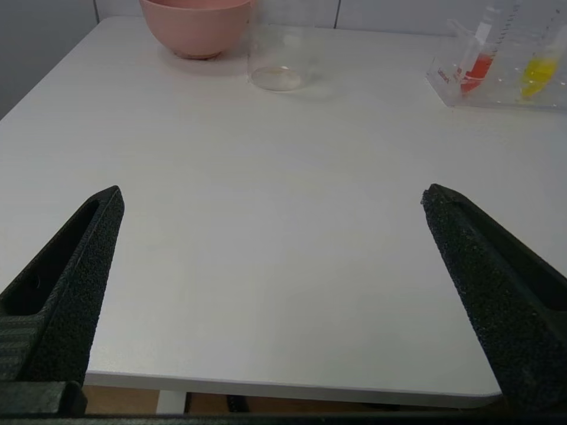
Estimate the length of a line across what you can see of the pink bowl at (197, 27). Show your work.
Actual span ≈ 12.1 cm
Opposite edges: (150, 29), (244, 29)
Apparent span = 244 − 150 = 94 px
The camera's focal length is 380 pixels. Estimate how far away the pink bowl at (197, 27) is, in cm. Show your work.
Distance = focal length × actual span ÷ apparent span = 380 × 12.1 ÷ 94 = 48.9 cm
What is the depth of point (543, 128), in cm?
42.2
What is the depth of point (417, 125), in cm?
41.6
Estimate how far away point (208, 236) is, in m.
0.288
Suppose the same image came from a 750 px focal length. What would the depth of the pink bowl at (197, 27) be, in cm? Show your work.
Distance = focal length × actual span ÷ apparent span = 750 × 12.1 ÷ 94 = 96.5 cm
